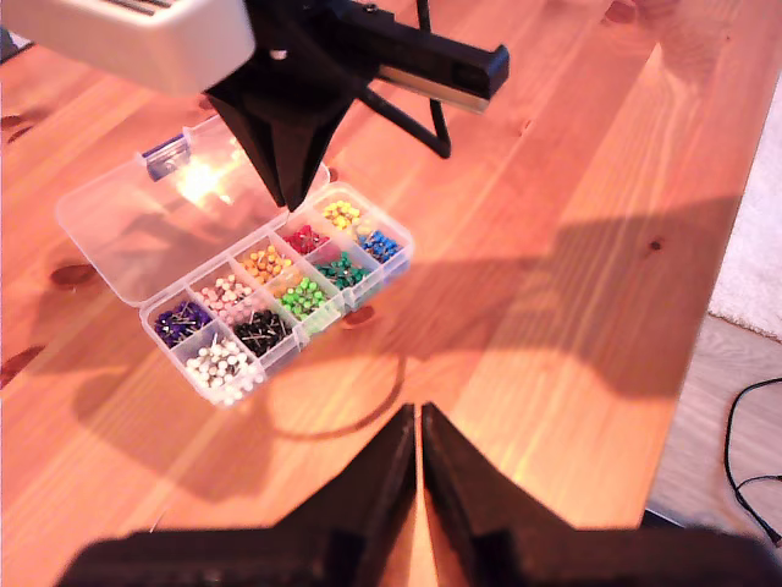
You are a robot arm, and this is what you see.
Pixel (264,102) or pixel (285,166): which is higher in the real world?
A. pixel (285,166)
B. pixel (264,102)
B. pixel (264,102)
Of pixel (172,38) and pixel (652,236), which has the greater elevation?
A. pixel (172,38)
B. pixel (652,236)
A. pixel (172,38)
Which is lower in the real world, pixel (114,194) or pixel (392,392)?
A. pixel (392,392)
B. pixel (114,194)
A. pixel (392,392)
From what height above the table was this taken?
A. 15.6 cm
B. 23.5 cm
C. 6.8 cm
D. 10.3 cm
B. 23.5 cm
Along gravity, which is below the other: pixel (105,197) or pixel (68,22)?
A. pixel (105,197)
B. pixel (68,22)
A. pixel (105,197)
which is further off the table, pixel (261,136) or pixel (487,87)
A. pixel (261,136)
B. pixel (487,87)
B. pixel (487,87)
